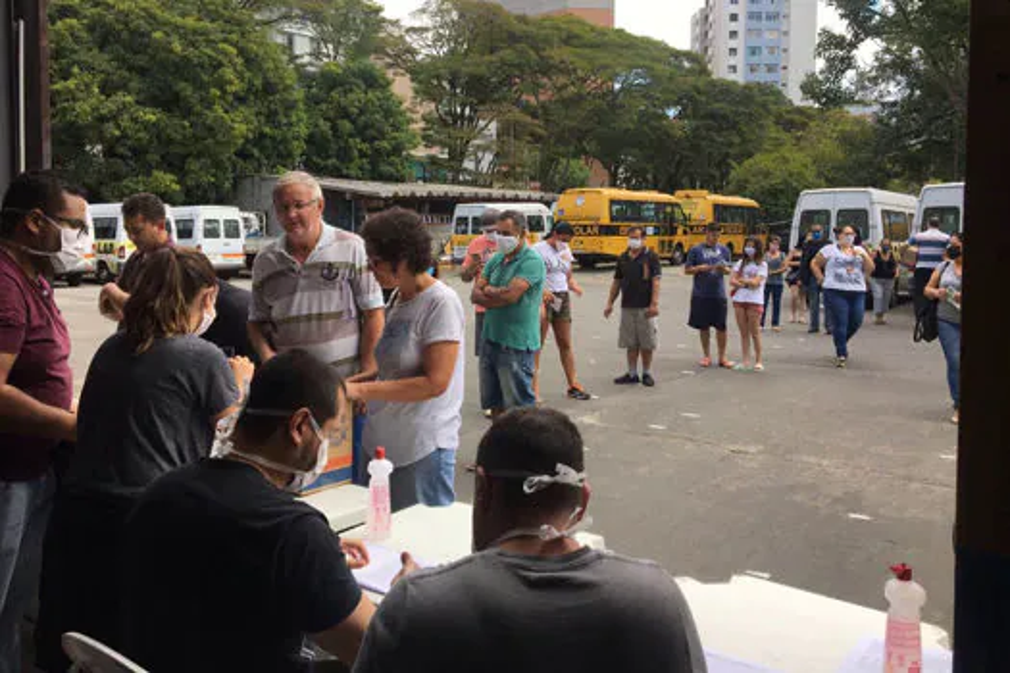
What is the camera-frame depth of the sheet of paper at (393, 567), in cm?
306.6
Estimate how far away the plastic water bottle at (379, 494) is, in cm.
342.2
